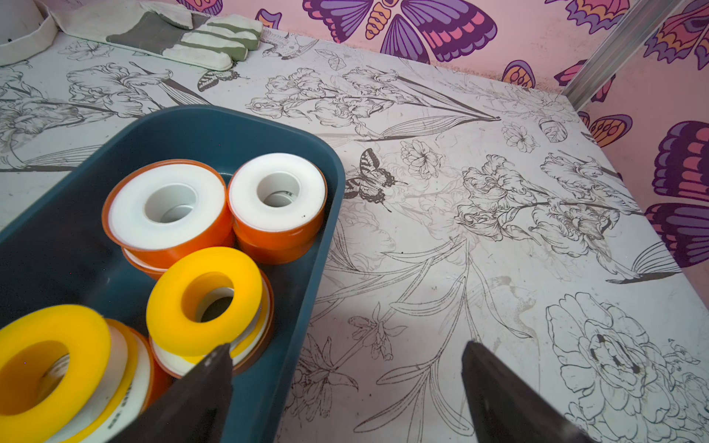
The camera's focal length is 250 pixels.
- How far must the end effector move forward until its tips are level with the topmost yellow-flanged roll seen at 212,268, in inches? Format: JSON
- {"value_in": 2.3}
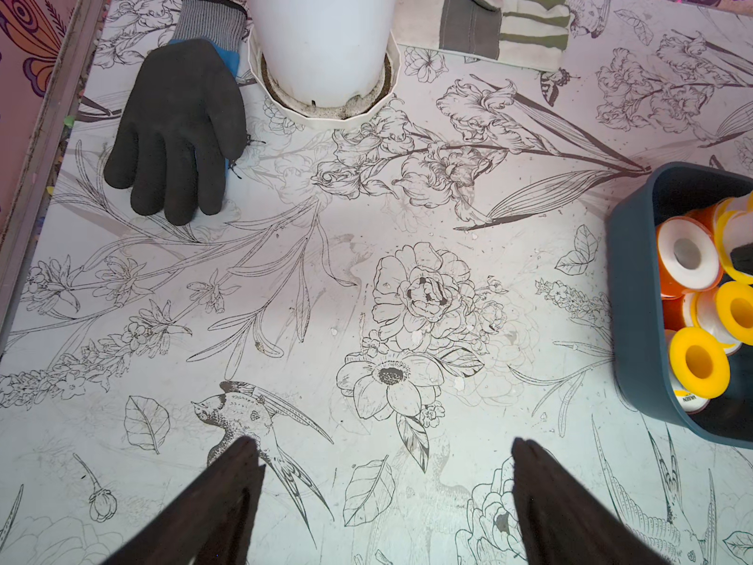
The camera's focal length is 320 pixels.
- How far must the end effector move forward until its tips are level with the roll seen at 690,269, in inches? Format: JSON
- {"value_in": 8.4}
